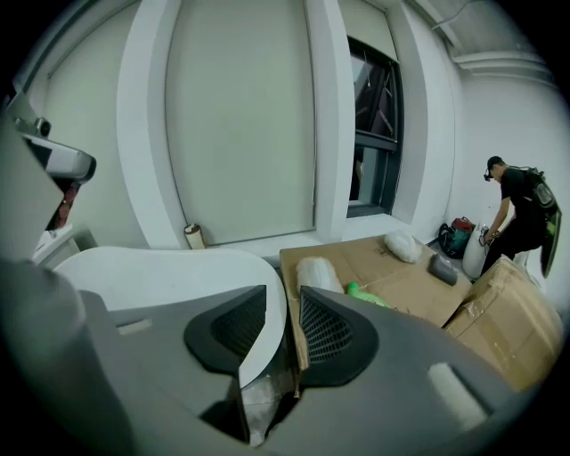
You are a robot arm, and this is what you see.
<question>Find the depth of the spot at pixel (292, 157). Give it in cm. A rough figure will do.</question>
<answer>about 66 centimetres</answer>
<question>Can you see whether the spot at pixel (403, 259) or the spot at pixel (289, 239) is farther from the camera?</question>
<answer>the spot at pixel (289, 239)</answer>
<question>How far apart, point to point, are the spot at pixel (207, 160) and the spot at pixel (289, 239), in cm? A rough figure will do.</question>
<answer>about 64 centimetres</answer>
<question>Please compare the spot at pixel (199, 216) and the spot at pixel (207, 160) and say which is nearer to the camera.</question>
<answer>the spot at pixel (207, 160)</answer>
